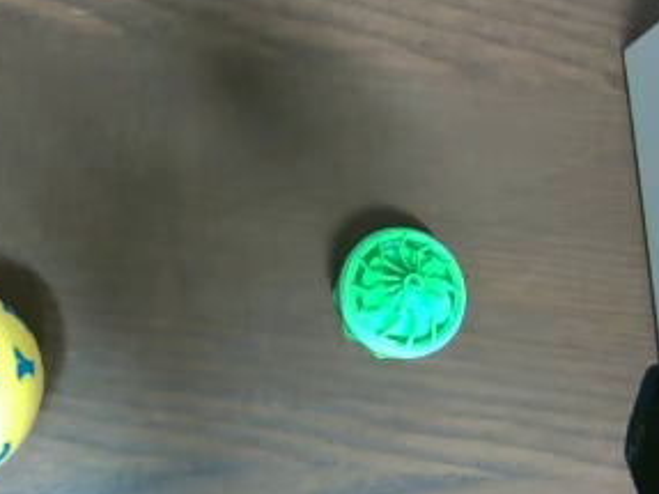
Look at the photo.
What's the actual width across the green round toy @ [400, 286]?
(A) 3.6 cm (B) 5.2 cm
(B) 5.2 cm

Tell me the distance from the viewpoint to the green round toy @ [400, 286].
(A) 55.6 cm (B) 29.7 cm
(B) 29.7 cm

